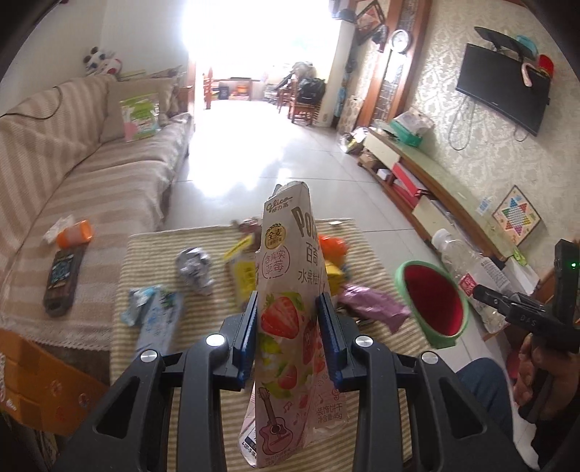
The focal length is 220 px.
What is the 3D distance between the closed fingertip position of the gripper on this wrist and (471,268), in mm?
243

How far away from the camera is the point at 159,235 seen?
0.410 metres

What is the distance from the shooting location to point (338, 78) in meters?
2.317

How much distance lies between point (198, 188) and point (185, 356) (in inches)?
55.40

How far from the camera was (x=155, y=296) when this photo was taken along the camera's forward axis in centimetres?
28.2

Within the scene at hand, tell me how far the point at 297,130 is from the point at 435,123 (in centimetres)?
161.4

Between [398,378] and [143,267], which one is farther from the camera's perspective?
[143,267]

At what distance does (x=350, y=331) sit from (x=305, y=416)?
5.4 centimetres

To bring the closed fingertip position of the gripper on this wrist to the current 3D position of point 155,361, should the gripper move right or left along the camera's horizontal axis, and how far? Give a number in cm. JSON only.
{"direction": "left", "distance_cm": 4.7}

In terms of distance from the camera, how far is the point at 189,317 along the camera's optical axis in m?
0.309

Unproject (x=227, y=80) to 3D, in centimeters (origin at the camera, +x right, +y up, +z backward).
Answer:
(-119.9, 311.0, -327.6)

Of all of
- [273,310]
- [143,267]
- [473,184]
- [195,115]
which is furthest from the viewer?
[195,115]

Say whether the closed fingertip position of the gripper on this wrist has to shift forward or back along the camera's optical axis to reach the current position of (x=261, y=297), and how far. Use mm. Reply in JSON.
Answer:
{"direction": "back", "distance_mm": 28}

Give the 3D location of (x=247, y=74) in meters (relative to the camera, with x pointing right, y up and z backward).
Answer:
(-0.838, 3.272, -3.322)

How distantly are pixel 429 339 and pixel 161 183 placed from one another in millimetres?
939

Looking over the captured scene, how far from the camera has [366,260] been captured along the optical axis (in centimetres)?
46.6

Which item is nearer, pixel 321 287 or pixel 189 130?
pixel 321 287

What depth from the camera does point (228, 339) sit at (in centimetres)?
8.1

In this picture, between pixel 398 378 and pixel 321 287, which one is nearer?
pixel 398 378

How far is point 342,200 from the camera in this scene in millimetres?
1483

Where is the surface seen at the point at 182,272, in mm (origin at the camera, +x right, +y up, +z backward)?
(-166, -43, -312)

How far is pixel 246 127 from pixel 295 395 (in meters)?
2.662

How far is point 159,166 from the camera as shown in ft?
2.429

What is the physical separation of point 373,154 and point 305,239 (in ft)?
6.280

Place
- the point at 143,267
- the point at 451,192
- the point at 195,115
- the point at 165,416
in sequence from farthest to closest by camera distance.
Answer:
1. the point at 195,115
2. the point at 451,192
3. the point at 143,267
4. the point at 165,416

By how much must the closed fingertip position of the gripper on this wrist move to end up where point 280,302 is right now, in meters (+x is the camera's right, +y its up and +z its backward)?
(-0.004, 0.009, 0.032)

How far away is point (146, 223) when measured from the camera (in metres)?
0.548
